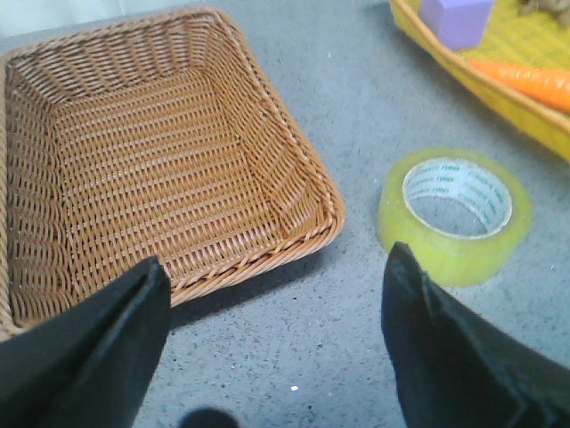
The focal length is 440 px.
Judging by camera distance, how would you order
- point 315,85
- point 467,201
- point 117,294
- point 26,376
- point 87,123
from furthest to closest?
point 315,85 → point 87,123 → point 467,201 → point 117,294 → point 26,376

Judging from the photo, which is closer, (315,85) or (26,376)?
(26,376)

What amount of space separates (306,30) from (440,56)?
19.3 centimetres

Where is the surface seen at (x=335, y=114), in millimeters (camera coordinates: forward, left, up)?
(476, -54, 87)

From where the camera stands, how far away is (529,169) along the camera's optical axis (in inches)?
16.51

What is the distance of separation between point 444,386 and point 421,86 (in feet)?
1.53

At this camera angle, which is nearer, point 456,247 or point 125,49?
point 456,247

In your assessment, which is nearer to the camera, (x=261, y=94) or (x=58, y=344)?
(x=58, y=344)

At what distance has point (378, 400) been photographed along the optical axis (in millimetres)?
294

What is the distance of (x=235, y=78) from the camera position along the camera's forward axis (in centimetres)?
44.2

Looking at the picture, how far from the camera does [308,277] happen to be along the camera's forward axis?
35.2cm

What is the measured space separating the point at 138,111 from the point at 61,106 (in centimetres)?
8.5

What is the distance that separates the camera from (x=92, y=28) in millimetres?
465

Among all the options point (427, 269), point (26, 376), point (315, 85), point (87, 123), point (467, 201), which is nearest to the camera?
point (26, 376)

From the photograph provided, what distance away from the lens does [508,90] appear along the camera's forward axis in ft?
1.28

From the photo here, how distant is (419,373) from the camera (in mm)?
92

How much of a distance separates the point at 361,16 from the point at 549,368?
604 mm

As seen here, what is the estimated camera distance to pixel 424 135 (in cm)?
45.2

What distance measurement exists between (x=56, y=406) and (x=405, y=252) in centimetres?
7.9

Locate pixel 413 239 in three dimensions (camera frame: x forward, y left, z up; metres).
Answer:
(0.323, -0.094, -0.033)

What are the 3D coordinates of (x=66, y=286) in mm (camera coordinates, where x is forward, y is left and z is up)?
(333, 166, -70)

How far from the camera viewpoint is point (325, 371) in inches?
12.08

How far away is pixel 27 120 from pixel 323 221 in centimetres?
30.7
